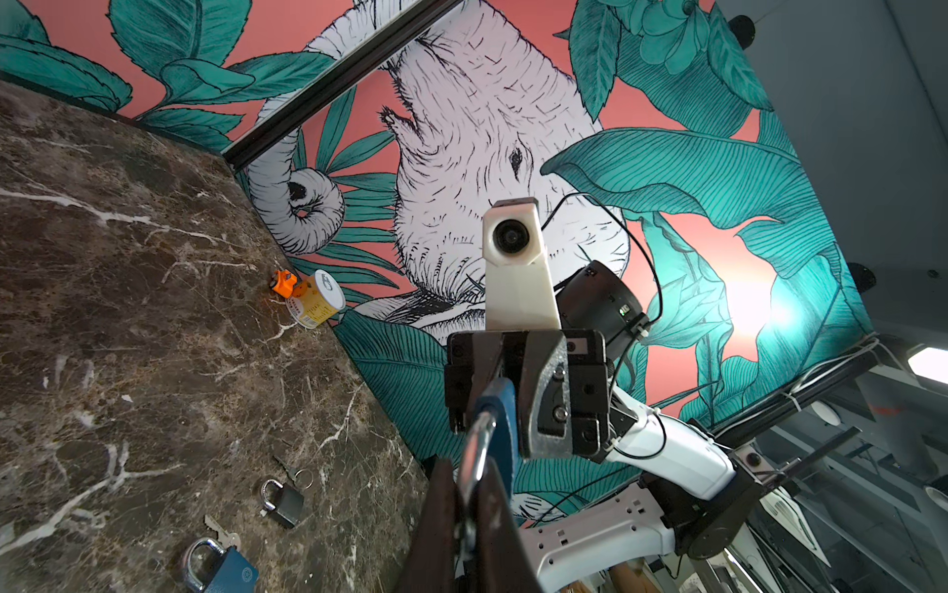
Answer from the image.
With the camera at the origin and axes x right, y down, z forward, what are the coordinates of the ringed key in cm?
-19.5, 20.4, 39.0
Output the position of the silver shackle minus the position of the fingertips, along camera axes x right, y down, z forward, in cm.
0.5, -1.0, -0.4
What is the 3D position of the black padlock relative to the camera, given as x, y, z in cm with axes x right, y down, z forward?
-18.7, 20.9, 34.2
